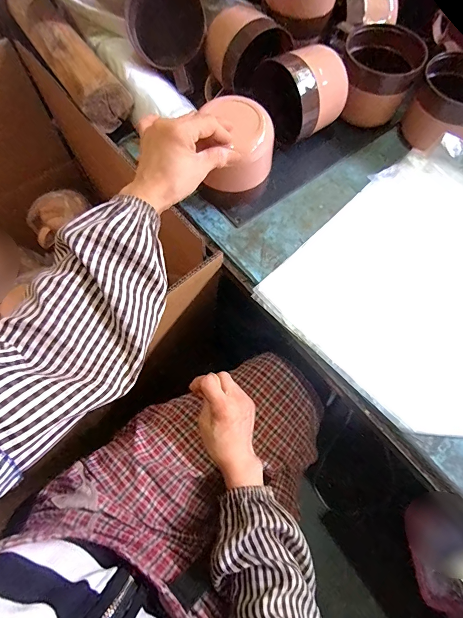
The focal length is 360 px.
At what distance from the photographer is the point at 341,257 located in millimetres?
480

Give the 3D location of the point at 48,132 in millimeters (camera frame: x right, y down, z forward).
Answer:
(-374, -361, 727)

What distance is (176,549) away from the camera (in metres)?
0.415

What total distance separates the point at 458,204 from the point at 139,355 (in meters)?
0.463

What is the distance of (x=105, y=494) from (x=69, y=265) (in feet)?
0.900

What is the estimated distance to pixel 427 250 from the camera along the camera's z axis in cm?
48.1

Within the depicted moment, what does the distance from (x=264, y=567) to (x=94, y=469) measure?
233 mm

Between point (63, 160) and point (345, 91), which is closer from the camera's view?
point (345, 91)

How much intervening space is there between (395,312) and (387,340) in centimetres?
4.1

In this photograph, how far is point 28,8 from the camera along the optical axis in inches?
21.84

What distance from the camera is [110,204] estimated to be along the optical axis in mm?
364

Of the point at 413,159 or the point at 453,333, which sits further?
the point at 413,159

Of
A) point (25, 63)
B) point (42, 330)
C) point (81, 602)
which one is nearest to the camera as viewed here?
point (81, 602)

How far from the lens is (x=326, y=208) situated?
19.43 inches

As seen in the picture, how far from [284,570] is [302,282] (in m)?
0.318

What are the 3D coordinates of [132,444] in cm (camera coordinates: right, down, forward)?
(-12.8, 17.6, 45.9)

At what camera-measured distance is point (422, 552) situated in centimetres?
77.4

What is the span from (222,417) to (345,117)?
46.3 cm

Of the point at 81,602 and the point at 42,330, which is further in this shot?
the point at 42,330

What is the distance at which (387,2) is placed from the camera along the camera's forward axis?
0.498m

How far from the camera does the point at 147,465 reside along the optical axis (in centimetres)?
43.9

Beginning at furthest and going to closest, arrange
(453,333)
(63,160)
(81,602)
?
(63,160)
(453,333)
(81,602)

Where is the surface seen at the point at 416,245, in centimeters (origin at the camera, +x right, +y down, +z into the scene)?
(25.2, -8.7, 48.5)
